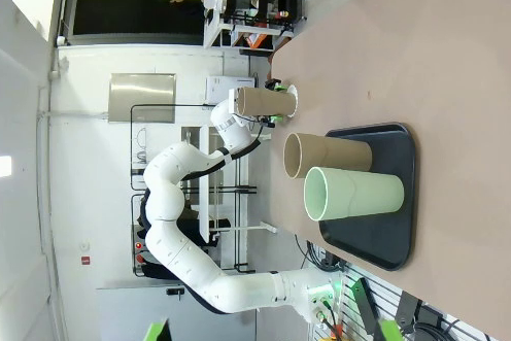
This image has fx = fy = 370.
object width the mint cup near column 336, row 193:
7 cm.
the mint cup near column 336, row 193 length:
17 cm.
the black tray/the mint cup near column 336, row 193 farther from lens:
The black tray.
